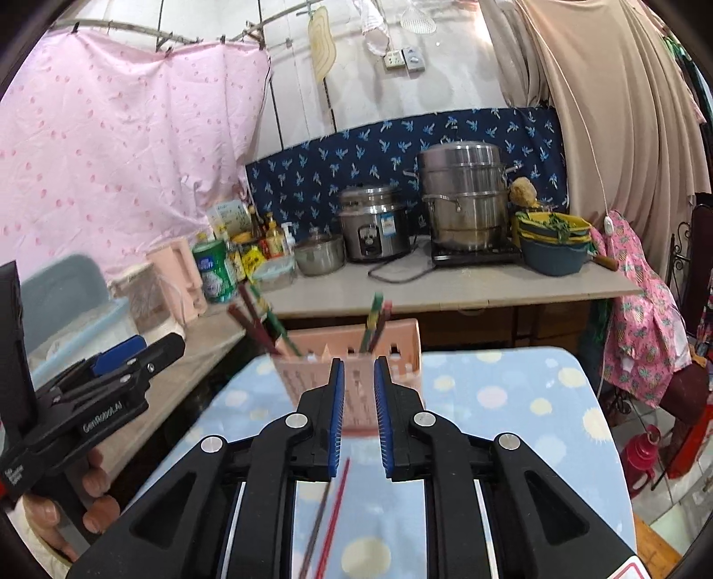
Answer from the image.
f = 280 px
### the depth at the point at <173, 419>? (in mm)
The depth is 573 mm.

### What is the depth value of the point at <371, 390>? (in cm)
The point at <371, 390> sits about 32.1 cm away.

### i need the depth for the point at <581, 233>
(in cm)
Maybe 52.8 cm.

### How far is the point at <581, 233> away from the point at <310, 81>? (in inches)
About 50.6 in, straight-line.

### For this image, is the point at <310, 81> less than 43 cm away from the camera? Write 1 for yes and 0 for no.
0

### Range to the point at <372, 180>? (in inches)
Close to 42.7 in.

